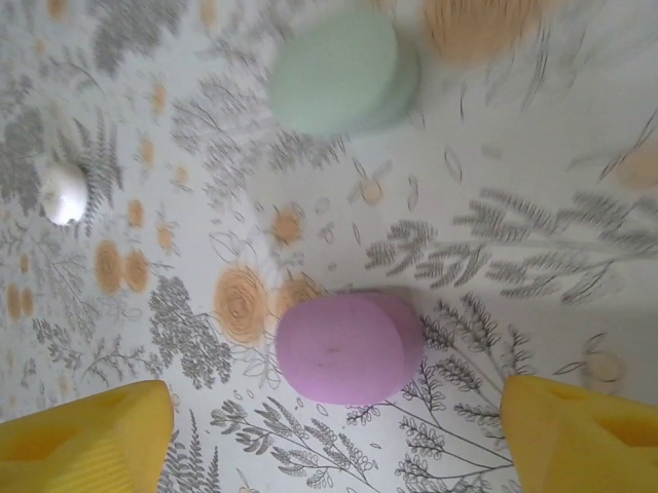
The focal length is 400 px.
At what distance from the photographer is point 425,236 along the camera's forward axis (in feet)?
0.50

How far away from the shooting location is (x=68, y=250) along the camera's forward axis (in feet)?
1.12

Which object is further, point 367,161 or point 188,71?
point 188,71

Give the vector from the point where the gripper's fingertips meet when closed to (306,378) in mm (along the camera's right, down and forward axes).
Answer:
(-11, 15, 60)

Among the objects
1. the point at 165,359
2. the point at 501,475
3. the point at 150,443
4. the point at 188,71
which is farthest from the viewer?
the point at 165,359

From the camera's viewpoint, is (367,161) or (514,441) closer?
(514,441)

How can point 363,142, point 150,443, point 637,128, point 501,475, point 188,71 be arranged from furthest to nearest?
point 188,71 → point 363,142 → point 501,475 → point 637,128 → point 150,443

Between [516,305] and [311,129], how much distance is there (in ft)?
0.32

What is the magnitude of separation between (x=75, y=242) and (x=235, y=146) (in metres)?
0.21

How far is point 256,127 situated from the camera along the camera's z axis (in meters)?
0.20

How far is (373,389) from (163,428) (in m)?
0.07

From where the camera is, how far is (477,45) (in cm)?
13.9

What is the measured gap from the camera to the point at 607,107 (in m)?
0.12

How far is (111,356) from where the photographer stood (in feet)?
0.99

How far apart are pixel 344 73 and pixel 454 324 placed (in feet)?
0.32

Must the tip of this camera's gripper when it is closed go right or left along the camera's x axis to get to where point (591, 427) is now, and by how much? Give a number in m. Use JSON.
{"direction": "right", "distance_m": 0.042}

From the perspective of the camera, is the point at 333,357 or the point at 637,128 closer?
the point at 637,128

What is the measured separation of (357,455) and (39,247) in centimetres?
36.5

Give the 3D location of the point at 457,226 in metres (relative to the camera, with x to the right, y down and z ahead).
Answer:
(0.045, -0.007, 0.145)

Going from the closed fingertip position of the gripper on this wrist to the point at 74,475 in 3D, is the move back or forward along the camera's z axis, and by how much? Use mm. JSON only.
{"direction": "back", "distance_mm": 32}

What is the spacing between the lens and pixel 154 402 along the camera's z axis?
0.09 m

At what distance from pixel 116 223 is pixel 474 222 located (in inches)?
10.00

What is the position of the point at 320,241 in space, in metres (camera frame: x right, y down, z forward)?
(-0.005, -0.002, 0.182)

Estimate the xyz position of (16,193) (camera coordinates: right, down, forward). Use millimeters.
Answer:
(-324, -54, 408)

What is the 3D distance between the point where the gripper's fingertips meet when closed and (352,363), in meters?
0.05

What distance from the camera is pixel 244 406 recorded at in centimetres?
21.6

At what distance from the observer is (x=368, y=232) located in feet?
0.55
